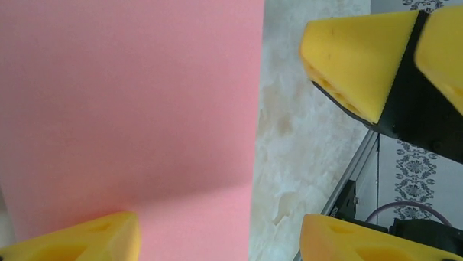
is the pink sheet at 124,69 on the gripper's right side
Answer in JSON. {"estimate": false}
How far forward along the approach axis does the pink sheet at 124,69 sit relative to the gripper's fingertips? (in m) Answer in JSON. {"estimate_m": 0.036}
